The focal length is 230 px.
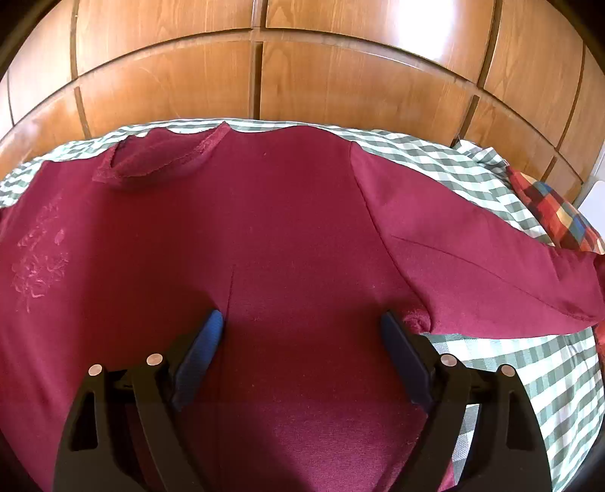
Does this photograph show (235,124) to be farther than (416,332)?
Yes

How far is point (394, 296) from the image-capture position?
112mm

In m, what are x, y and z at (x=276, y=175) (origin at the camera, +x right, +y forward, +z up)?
(-0.017, 0.157, 0.055)

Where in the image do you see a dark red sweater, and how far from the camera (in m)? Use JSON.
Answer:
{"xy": [284, 227], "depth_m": 0.132}

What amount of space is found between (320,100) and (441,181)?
225 mm

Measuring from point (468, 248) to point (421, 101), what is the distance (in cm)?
31.8

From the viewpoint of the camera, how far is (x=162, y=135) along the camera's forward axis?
0.19 metres

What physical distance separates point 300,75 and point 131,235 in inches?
12.73

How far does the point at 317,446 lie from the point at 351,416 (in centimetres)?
1.9

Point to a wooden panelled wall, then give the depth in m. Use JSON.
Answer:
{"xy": [303, 76], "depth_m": 0.283}

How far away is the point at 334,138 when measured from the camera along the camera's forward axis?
19.2 cm

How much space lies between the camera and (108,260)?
0.11 meters

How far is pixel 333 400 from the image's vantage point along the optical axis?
0.08 meters

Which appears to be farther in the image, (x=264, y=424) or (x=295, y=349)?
(x=295, y=349)

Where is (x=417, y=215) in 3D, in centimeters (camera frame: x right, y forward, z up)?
(8.0, 14.8, 2.7)

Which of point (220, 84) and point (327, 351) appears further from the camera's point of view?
point (220, 84)

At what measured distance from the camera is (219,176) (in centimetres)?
15.4

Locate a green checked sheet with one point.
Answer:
[552,393]

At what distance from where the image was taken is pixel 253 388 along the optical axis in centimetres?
8.3

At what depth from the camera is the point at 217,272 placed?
0.11m
